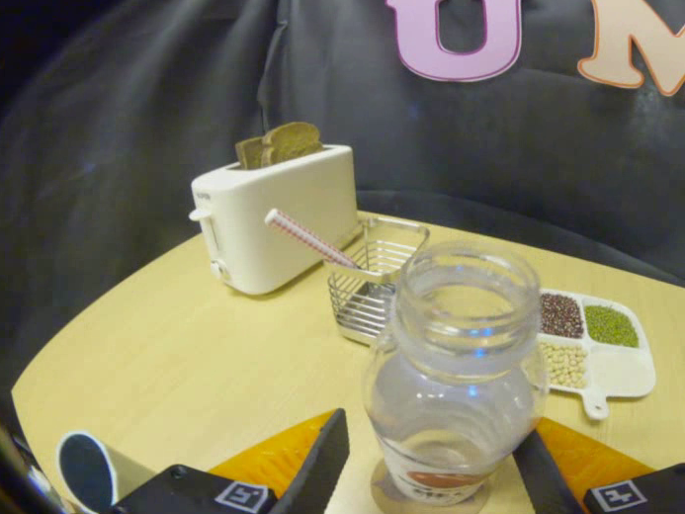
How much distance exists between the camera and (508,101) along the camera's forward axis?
0.479 metres

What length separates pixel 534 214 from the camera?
1.799 feet

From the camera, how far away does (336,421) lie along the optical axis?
0.405ft

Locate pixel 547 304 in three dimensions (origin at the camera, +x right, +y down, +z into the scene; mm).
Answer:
(206, 53, 279)

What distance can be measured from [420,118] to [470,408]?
2.235ft

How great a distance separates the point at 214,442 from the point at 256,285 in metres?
0.218

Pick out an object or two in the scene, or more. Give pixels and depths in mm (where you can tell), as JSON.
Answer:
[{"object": "wooden table", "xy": [195, 362], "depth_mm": 310}, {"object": "striped straw", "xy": [309, 237], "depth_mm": 245}, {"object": "round coaster", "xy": [429, 512], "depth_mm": 136}, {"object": "wire basket", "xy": [373, 283]}, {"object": "white toaster", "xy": [254, 253], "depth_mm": 373}, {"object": "clear plastic bottle", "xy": [453, 372]}]

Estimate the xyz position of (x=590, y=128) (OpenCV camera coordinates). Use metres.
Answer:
(0.392, -0.278, 0.395)

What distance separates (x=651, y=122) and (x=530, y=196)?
11.79 inches

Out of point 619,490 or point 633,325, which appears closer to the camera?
point 619,490

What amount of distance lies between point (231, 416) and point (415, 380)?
23.0 cm

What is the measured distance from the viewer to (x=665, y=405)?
13.9 cm

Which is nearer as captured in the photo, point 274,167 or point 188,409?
point 188,409

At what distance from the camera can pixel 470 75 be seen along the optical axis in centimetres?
50.0

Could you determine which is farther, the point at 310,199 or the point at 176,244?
the point at 176,244

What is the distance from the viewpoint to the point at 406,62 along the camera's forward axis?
1.858 ft

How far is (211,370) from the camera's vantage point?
296 mm

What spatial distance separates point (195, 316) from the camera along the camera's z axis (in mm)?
386
